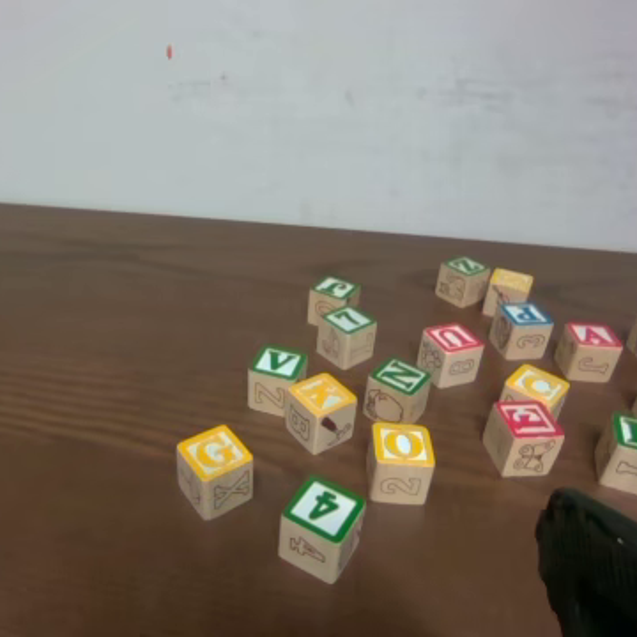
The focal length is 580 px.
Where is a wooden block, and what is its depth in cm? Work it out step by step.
Pixel: (321, 519)
Edges: (301, 567), (341, 486)
Span in the image = √((341 - 301)² + (567 - 486)²) = 90 px
Actual span ≈ 4.1 cm
Depth = focal length × actual span / span in the image = 580 × 4.1 / 90 = 26.4 cm
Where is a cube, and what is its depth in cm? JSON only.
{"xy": [636, 452], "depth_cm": 29.9}
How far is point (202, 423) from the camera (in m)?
0.354
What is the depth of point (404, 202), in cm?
59.3
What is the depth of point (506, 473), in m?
0.319
